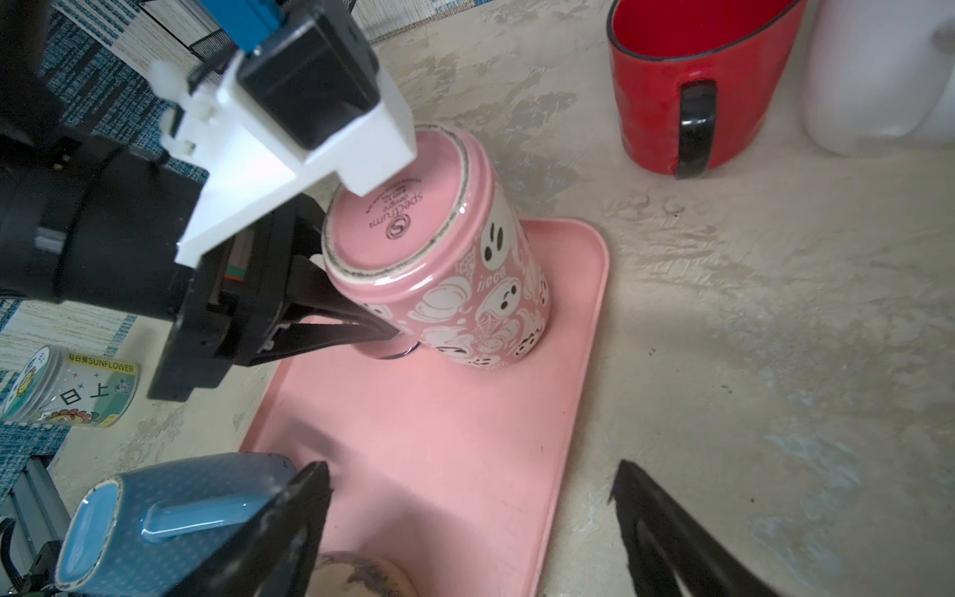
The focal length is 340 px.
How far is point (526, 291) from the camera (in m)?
0.173
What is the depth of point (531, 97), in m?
0.322
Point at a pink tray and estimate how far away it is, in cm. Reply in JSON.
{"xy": [442, 442], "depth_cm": 22.5}
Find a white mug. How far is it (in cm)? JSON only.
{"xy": [867, 48], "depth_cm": 14.2}
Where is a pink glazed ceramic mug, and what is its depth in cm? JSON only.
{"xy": [426, 247], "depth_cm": 12.3}
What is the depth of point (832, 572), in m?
0.136
